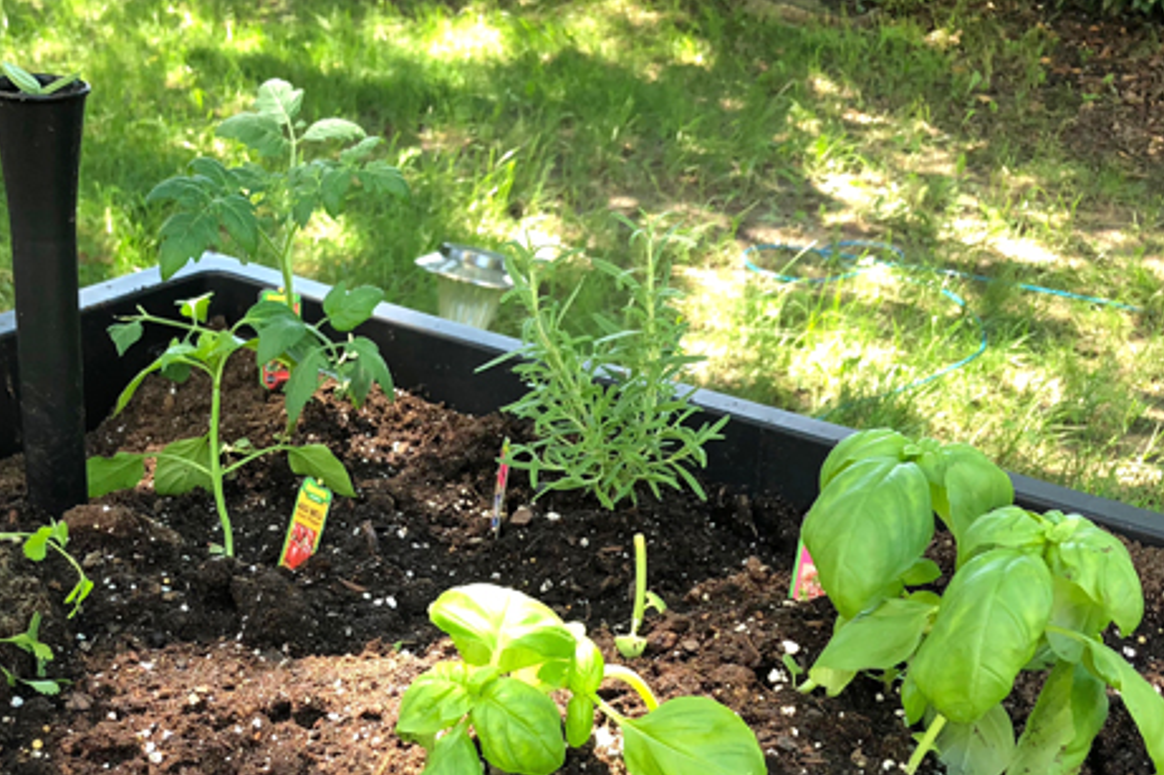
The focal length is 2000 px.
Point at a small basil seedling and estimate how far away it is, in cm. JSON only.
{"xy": [539, 735], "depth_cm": 95.7}
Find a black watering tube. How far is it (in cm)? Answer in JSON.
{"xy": [44, 281], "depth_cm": 121.3}
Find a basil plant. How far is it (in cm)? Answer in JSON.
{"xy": [975, 617], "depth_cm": 97.5}
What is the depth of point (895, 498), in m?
1.04
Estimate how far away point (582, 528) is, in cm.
132.5
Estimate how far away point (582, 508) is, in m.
1.36
